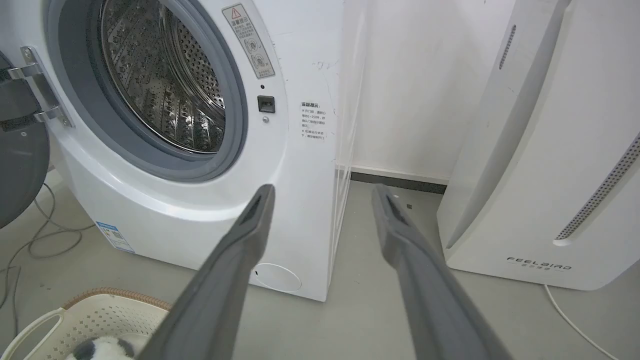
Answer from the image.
> Check whether the surface at [80, 159] lies at a greater depth than the surface at [331, 60]. True or false?
true
> Which has the lower depth value, the surface at [334, 134] or the surface at [69, 219]?
surface at [334, 134]
> Quick one: depth of the surface at [364, 99] (millimetres)? Leave out the unit.
784
> camera to the surface at [152, 150] longer than camera to the surface at [383, 206]? True or false?
true
